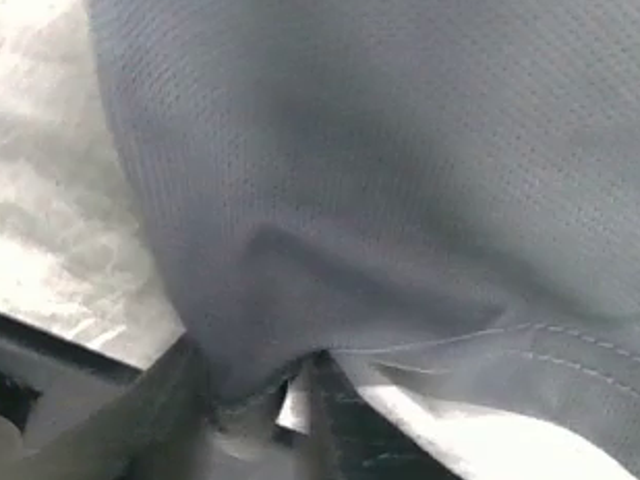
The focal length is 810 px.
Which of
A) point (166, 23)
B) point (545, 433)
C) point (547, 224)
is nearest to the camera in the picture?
point (166, 23)

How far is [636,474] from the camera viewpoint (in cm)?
16.2

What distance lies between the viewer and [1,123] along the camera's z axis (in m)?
0.123

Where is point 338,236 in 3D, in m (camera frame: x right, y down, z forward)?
(0.003, 0.000, 0.137)

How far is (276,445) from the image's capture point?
0.607ft

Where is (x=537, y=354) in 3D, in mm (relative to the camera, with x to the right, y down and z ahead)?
(41, 22, 153)

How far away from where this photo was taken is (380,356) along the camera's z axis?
0.499ft

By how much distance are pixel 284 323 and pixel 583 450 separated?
8.9 centimetres

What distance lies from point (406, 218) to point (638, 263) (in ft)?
0.132

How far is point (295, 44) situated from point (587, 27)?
0.040 metres

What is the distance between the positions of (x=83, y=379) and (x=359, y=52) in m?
0.093

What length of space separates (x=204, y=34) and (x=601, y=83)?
0.057 m

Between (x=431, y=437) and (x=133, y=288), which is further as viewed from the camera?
(x=431, y=437)

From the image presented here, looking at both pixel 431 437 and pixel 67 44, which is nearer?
pixel 67 44

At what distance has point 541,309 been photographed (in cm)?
14.6

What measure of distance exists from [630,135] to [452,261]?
0.035m

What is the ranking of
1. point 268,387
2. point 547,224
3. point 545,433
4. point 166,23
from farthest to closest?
1. point 545,433
2. point 268,387
3. point 547,224
4. point 166,23

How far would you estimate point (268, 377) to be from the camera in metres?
0.155

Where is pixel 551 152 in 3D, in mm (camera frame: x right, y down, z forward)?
(35, -13, 125)

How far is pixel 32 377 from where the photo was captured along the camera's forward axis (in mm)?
165

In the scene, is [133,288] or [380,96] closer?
[380,96]

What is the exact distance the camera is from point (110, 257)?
144mm

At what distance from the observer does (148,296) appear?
5.96 inches
